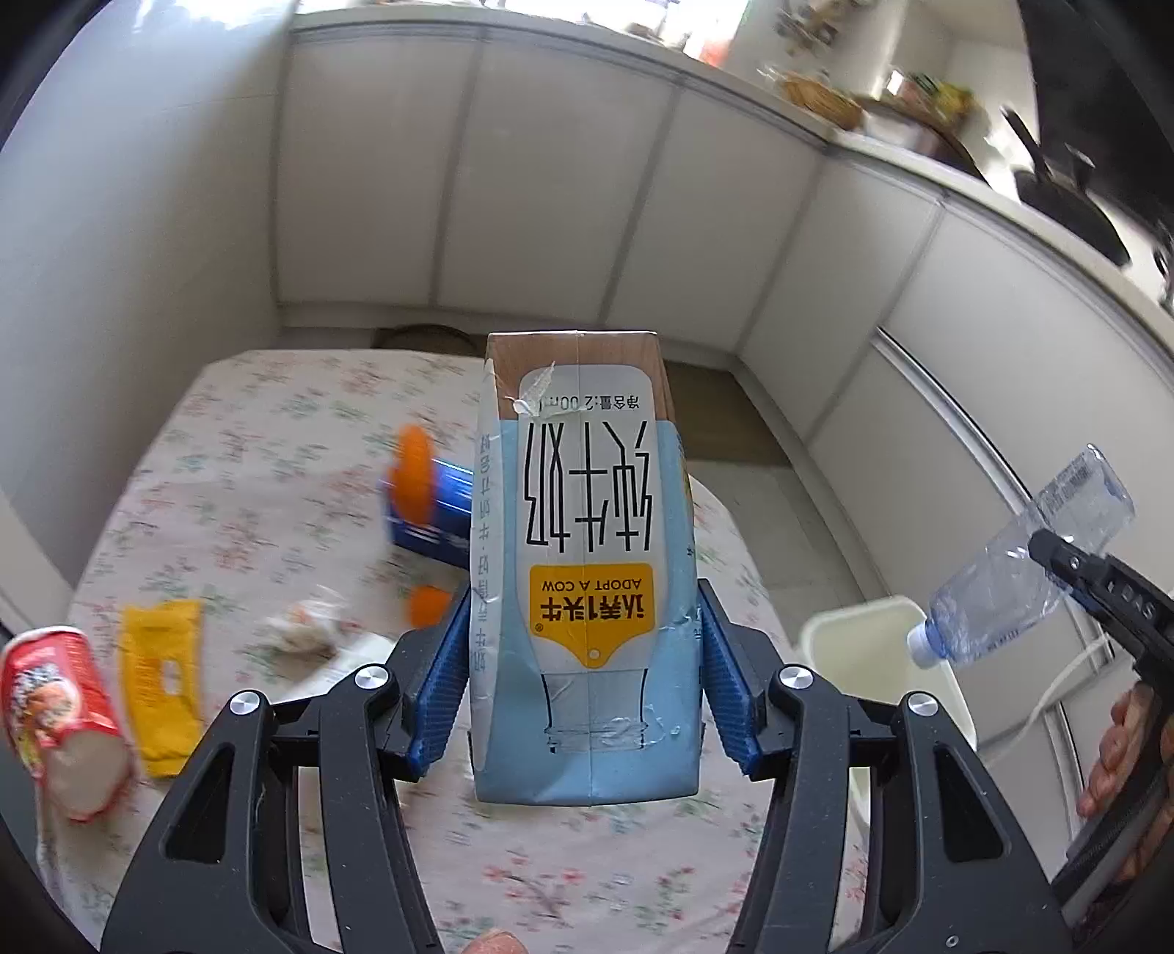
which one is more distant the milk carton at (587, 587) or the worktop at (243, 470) The worktop.
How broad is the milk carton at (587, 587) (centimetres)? 5.1 cm.
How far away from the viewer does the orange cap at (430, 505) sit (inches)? 10.7 in.
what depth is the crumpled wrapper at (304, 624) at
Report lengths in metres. 0.232 m.
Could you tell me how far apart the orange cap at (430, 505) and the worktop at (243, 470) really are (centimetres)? 20.6 cm.
